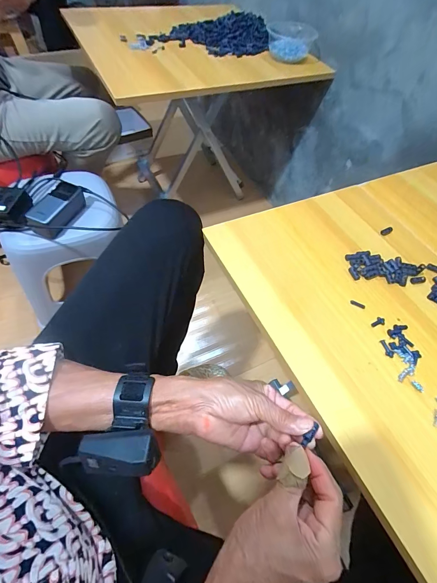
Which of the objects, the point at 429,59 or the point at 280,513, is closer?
the point at 280,513

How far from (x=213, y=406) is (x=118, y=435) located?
91 mm

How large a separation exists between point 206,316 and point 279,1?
965mm

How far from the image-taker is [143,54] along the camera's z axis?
80.6 cm

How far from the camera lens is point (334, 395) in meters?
0.31

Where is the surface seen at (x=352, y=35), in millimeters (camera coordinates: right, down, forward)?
(337, -645, 753)

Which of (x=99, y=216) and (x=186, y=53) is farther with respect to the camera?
(x=186, y=53)

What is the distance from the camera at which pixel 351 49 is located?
76.0cm

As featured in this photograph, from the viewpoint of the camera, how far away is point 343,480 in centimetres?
65.3

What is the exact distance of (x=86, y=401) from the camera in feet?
0.96

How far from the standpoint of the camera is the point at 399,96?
70.8 centimetres

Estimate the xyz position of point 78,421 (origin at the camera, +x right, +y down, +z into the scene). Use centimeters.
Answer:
(-13.7, 12.8, 29.3)

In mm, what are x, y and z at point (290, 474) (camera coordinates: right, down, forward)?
(60, 153, 251)

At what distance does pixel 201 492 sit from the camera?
2.198 feet

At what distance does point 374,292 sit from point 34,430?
16.01 inches

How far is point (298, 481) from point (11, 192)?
2.469 feet

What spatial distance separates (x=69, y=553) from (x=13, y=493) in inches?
2.71

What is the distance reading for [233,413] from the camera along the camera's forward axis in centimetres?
28.7

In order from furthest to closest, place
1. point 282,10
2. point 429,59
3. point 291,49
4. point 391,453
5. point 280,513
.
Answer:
point 282,10, point 291,49, point 429,59, point 391,453, point 280,513

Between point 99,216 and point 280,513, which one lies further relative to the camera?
point 99,216

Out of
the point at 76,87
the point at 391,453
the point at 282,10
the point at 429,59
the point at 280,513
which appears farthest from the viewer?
the point at 76,87

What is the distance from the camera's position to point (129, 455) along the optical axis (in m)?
0.26

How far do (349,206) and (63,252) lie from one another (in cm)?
59.1
